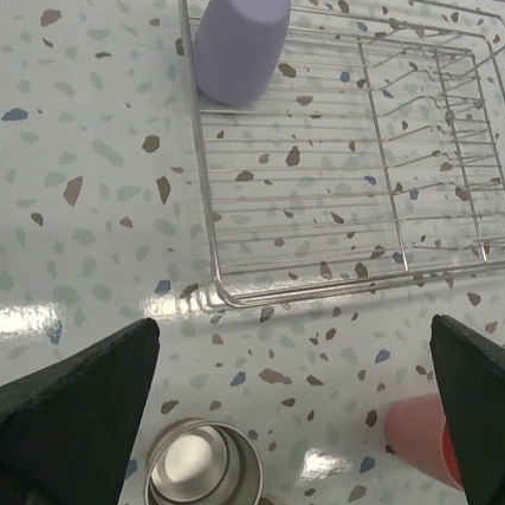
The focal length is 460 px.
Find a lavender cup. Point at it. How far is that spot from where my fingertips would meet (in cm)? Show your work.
Where the fingertips would meet: at (295, 322), depth: about 14.8 cm
Lavender cup: at (240, 34), depth: about 35.4 cm
Ahead = object depth - fingertip depth = 35.4 - 14.8 = 20.6 cm
Right of the fingertips: about -5.4 cm
Down from the fingertips: about -18.8 cm
Total distance = sqrt(ahead^2 + right^2 + down^2) = sqrt(20.6^2 + (-5.4)^2 + (-18.8)^2) = 28.4 cm
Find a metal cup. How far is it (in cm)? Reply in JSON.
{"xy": [204, 481], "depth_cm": 36.6}
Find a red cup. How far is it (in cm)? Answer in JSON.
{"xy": [416, 431], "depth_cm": 38.9}
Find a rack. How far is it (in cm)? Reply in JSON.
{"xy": [403, 154], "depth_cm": 54.1}
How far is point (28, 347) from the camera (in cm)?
35.1
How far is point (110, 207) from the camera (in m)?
0.398
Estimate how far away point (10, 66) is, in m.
0.392
